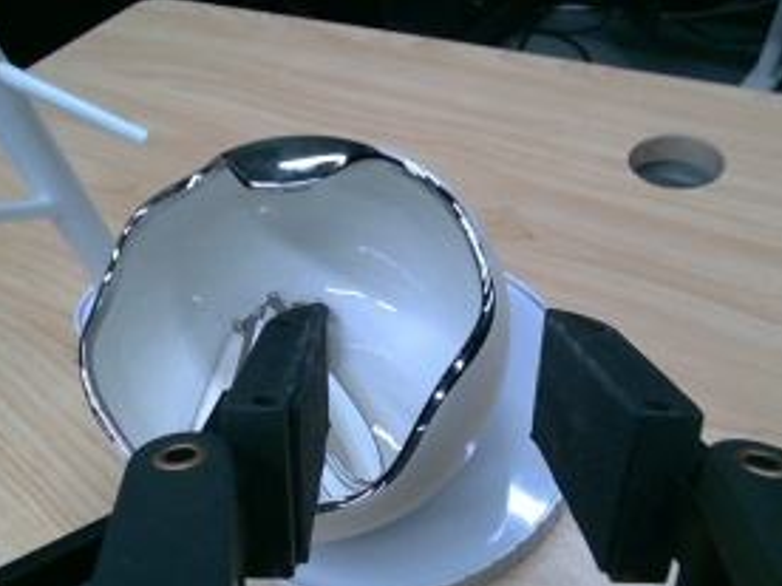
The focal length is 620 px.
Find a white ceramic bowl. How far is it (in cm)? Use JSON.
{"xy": [313, 219], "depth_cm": 23.7}
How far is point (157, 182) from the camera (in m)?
0.40
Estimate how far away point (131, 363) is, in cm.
21.4
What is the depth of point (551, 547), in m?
0.22
